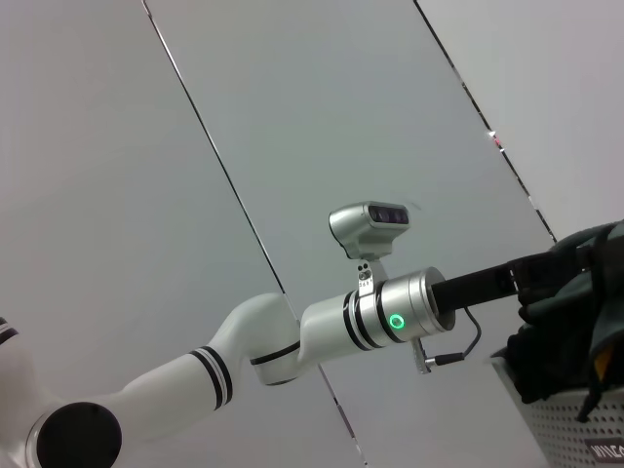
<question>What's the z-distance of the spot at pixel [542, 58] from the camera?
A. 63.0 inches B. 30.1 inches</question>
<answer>B</answer>
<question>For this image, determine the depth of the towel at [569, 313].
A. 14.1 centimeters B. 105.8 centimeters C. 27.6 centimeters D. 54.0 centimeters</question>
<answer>D</answer>
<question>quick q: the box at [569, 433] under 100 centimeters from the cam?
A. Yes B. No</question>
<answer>A</answer>
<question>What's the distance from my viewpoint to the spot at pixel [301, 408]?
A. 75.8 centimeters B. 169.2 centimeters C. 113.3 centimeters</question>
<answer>A</answer>
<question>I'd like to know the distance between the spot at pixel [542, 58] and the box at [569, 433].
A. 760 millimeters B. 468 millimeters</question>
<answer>B</answer>
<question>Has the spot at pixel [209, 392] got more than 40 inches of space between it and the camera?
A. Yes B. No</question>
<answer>B</answer>
